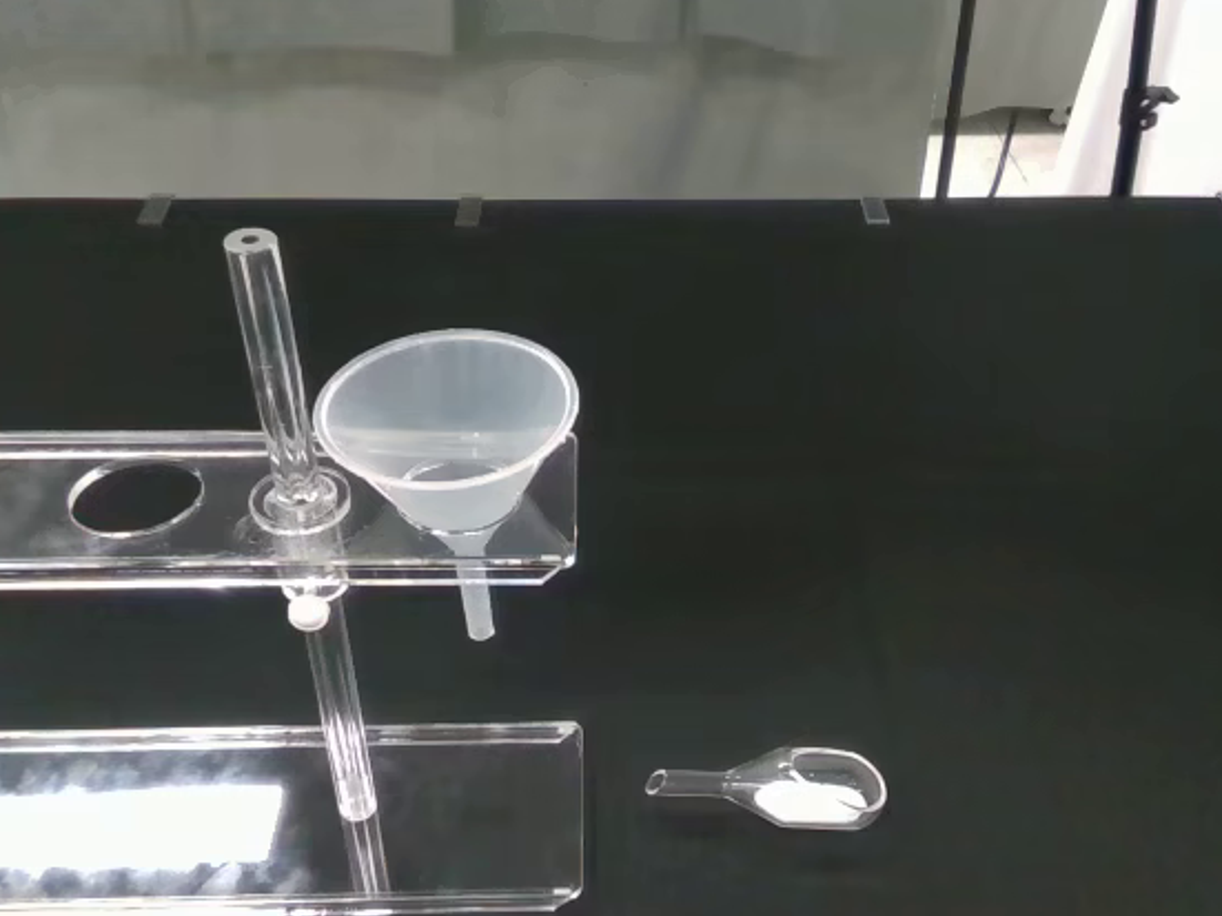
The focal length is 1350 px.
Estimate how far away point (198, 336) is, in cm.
89.6
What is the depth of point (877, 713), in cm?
65.4
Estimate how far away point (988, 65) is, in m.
2.560
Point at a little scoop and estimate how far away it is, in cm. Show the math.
Position in the image: (777, 788)
Endpoints: (646, 788), (886, 788)
Apparent span = 886 - 646 = 240 px
Actual span: about 10.7 cm
Depth = focal length * actual span / apparent span = 1350 * 10.7 / 240 = 60.2 cm
